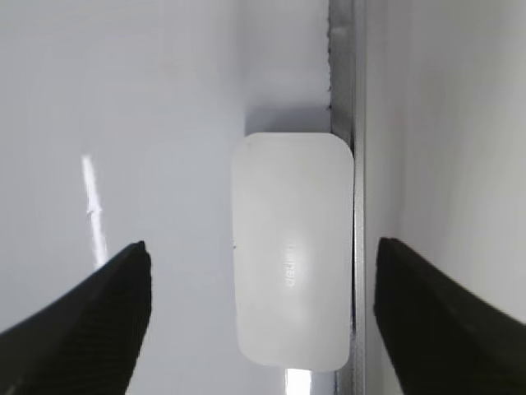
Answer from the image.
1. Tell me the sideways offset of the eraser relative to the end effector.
right: 1.8 centimetres
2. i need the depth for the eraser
21.5 centimetres
